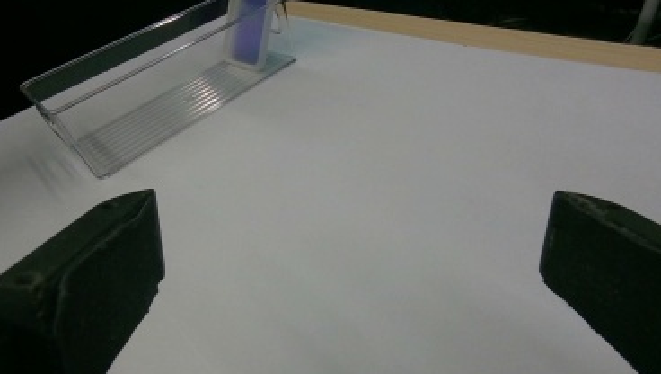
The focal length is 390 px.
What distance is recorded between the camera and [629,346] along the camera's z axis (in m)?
0.07

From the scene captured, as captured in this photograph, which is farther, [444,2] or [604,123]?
[444,2]

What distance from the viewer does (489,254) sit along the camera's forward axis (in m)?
0.22

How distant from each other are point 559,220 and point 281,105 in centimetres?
32.2

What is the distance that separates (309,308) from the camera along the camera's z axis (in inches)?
8.54

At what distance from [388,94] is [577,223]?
0.972 feet

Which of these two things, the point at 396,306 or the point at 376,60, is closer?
the point at 396,306

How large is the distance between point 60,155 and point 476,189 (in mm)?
388

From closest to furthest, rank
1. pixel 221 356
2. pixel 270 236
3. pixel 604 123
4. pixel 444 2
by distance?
pixel 221 356, pixel 270 236, pixel 604 123, pixel 444 2

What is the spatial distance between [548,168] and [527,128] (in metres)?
0.04

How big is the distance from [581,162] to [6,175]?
0.49m

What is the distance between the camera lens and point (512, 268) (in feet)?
0.70

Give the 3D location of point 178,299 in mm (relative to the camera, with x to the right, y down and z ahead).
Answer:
(-92, 68, 234)

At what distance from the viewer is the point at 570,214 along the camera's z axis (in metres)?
0.08

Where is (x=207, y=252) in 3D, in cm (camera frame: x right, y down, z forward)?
(-8.2, 4.3, 25.7)

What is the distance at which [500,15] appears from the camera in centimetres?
180.7

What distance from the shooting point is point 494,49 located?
1.282 ft

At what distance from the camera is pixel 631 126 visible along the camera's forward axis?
0.28 m

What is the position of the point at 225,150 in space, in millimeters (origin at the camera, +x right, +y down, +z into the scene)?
(-92, -32, 339)

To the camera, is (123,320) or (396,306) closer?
(123,320)

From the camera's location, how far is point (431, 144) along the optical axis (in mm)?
300

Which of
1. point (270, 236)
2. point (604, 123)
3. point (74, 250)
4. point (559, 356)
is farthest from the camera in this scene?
point (604, 123)

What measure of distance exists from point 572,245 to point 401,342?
0.426ft
